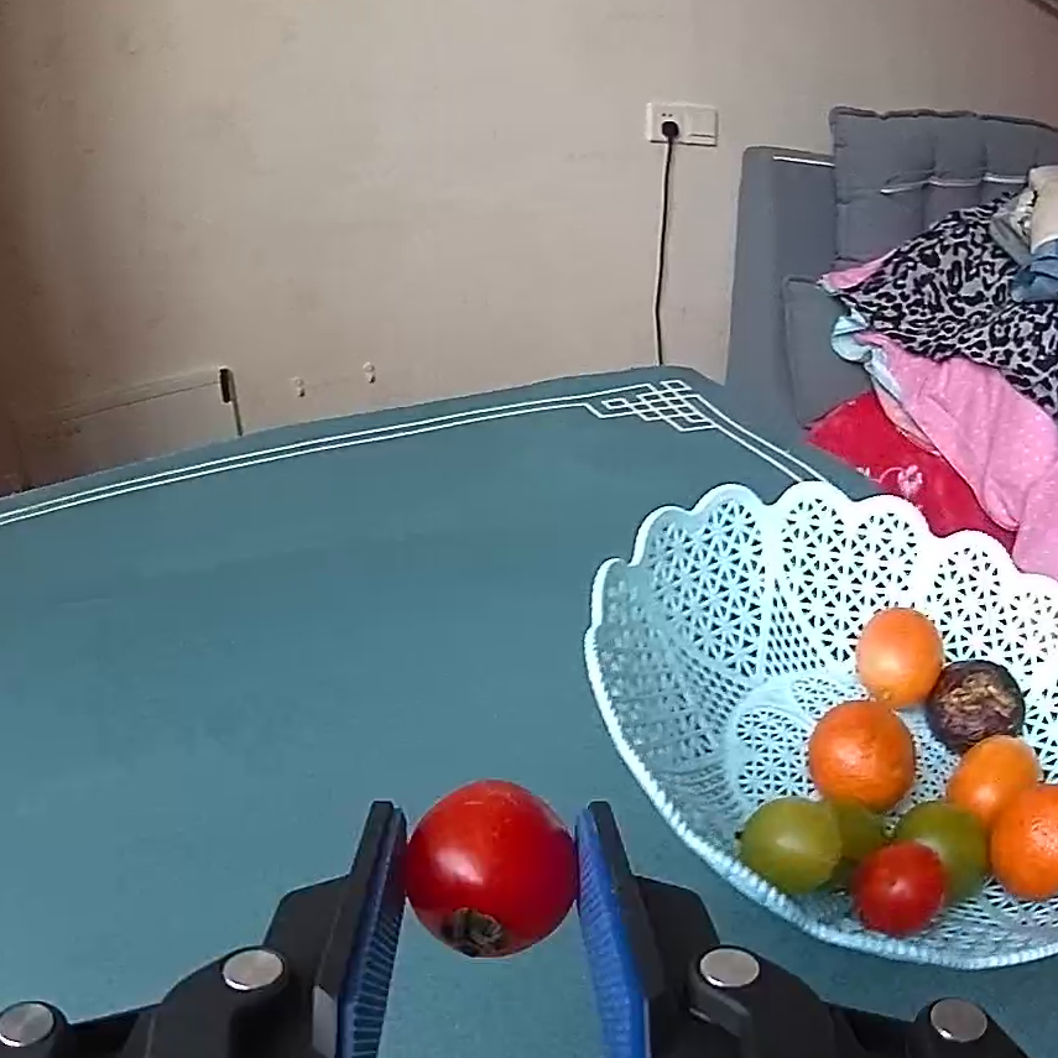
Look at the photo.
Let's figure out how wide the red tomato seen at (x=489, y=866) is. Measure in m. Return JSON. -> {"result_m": 0.027}
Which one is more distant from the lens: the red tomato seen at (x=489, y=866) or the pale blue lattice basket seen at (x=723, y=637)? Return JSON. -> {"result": "pale blue lattice basket"}
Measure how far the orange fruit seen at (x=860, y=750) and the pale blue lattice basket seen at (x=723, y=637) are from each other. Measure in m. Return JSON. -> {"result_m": 0.083}
